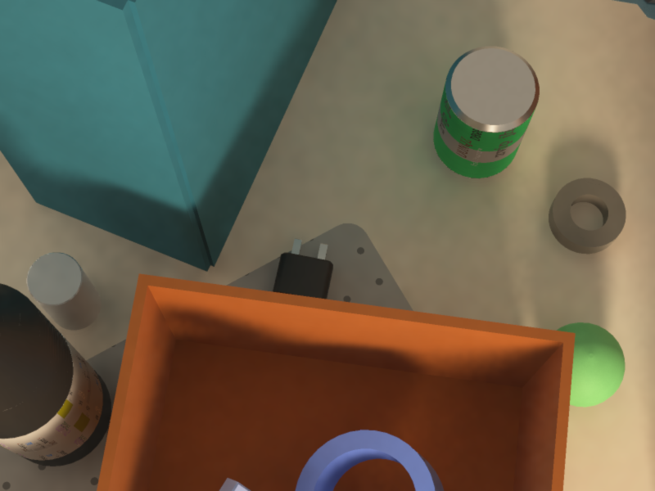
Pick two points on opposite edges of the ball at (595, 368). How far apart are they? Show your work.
Physical size ≈ 6.2 cm
Edges: (587, 322), (601, 402)
Apparent size = √((601 − 587)² + (402 − 322)²) = 81 px
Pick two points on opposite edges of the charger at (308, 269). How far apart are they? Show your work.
Physical size ≈ 4.4 cm
Edges: (278, 264), (331, 274)
Apparent size = √((331 − 278)² + (274 − 264)²) = 54 px
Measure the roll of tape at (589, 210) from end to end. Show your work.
Physical size ≈ 6.4 cm
Edges: (570, 250), (604, 182)
Apparent size = √((604 − 570)² + (250 − 182)²) = 76 px
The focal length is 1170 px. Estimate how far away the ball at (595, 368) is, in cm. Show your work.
Depth = focal length × physical size / apparent size = 1170 × 6.2 / 81 = 89.6 cm
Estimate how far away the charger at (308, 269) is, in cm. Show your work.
Depth = focal length × physical size / apparent size = 1170 × 4.4 / 54 = 95.3 cm
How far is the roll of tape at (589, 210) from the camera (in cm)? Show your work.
Depth = focal length × physical size / apparent size = 1170 × 6.4 / 76 = 98.5 cm
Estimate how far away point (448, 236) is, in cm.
99.6
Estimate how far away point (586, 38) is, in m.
1.052
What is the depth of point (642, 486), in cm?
93.4
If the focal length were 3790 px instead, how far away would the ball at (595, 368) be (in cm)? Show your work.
Depth = focal length × physical size / apparent size = 3790 × 6.2 / 81 = 290.1 cm
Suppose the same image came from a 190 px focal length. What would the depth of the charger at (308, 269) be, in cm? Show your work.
Depth = focal length × physical size / apparent size = 190 × 4.4 / 54 = 15.5 cm
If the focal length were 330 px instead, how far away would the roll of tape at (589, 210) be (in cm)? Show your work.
Depth = focal length × physical size / apparent size = 330 × 6.4 / 76 = 27.8 cm
